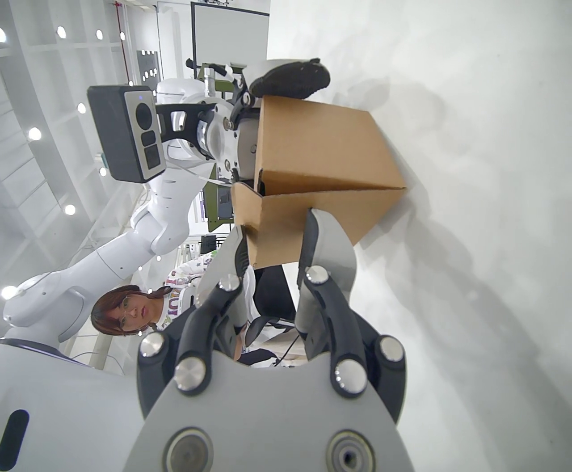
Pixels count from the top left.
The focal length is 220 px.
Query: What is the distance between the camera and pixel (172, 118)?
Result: Around 21 cm.
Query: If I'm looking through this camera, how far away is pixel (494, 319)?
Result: It's 9 cm away.
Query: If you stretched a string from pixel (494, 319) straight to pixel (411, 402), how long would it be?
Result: 9 cm or so.
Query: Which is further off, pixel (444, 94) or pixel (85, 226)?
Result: Pixel (85, 226), by depth.
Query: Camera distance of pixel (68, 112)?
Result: 402 cm or so.
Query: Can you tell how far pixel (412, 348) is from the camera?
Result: Roughly 13 cm.
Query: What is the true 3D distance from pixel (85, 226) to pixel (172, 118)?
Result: About 599 cm, straight-line.
